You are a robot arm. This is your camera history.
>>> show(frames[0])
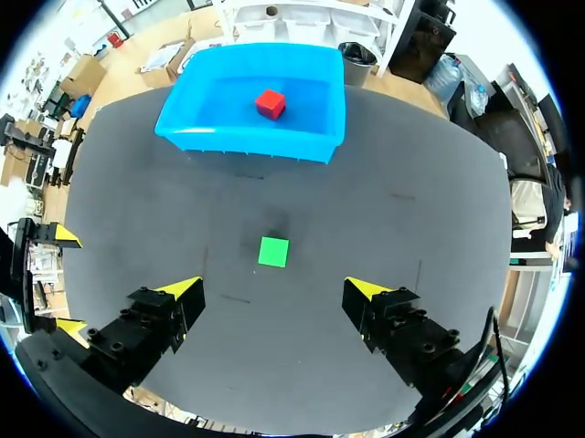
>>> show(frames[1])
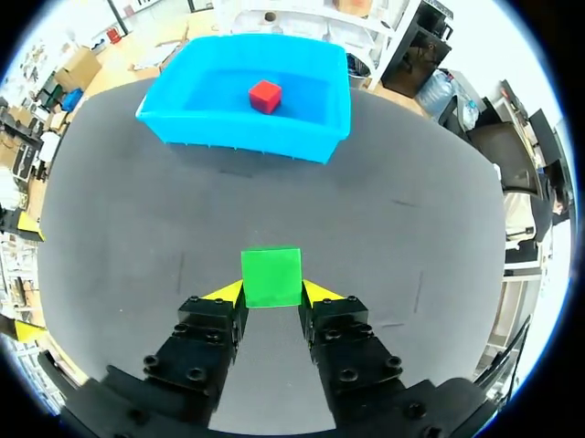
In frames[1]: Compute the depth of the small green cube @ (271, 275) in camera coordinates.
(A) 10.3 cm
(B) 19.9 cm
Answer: A
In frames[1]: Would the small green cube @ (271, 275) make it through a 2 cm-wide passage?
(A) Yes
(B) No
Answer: B
